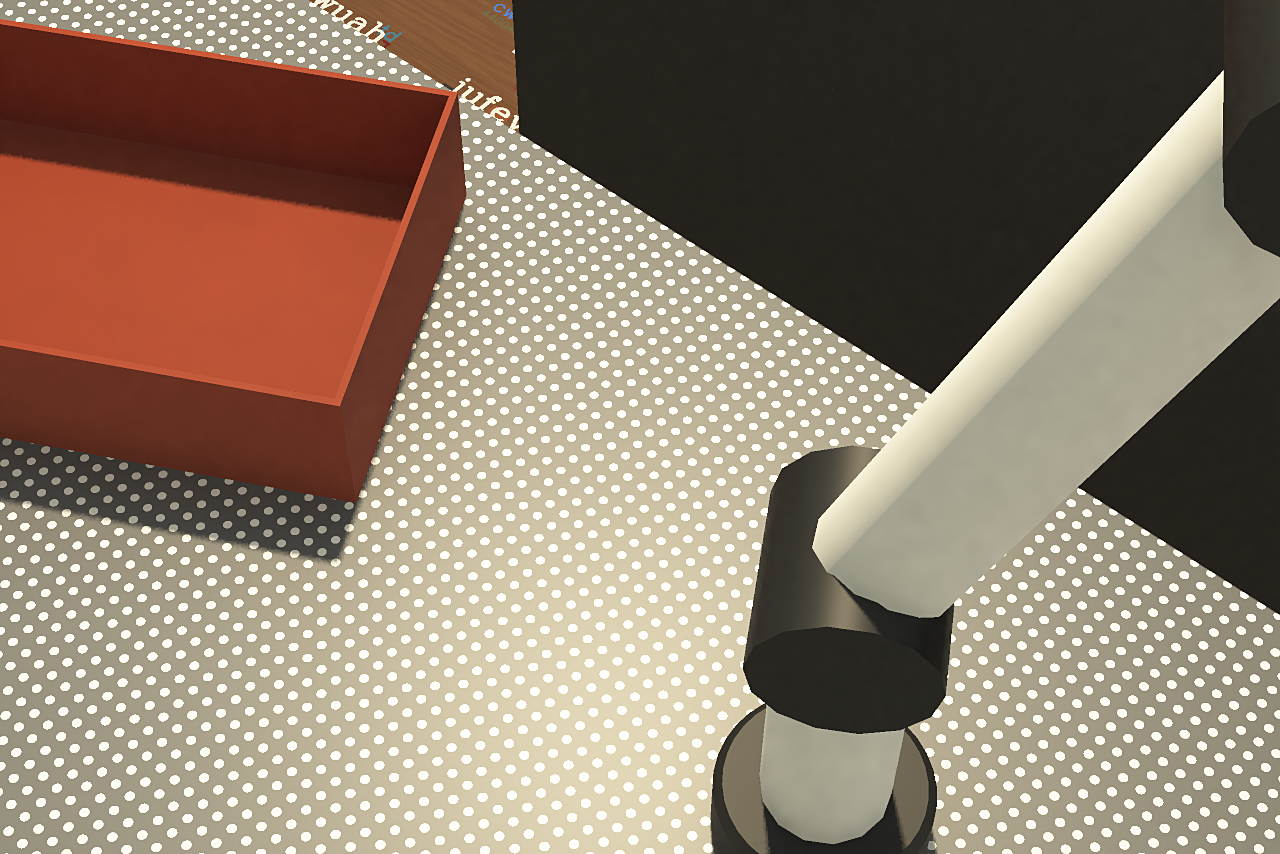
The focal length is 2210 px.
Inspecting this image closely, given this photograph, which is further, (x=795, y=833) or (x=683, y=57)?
(x=683, y=57)

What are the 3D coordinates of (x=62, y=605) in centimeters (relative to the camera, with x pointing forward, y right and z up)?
(101.9, -26.6, -8.2)

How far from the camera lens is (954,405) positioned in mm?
699

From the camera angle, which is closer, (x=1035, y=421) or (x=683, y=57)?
(x=1035, y=421)

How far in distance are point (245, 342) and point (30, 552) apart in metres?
0.15

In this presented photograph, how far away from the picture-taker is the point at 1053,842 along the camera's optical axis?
950 mm

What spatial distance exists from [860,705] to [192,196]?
1.761 feet

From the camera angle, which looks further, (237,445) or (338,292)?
(338,292)

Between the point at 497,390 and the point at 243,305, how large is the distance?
0.14 metres

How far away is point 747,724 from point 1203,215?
1.341ft

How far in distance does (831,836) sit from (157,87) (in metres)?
0.54

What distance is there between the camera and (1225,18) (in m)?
0.58

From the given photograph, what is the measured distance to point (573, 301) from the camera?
3.708 feet

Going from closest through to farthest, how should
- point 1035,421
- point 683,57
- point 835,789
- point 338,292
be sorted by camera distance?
point 1035,421 → point 835,789 → point 338,292 → point 683,57

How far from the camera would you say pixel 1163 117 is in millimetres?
1384

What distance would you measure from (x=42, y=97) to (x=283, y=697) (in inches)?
15.19

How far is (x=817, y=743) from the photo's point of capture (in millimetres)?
846

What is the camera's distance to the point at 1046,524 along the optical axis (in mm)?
1049

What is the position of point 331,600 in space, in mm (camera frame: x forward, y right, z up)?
(1022, -143, -80)

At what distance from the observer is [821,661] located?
2.544 feet

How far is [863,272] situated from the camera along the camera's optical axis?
170.2cm

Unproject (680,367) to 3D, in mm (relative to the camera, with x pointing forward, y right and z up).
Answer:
(1105, 20, 30)

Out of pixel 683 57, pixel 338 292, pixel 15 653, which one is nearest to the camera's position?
pixel 15 653
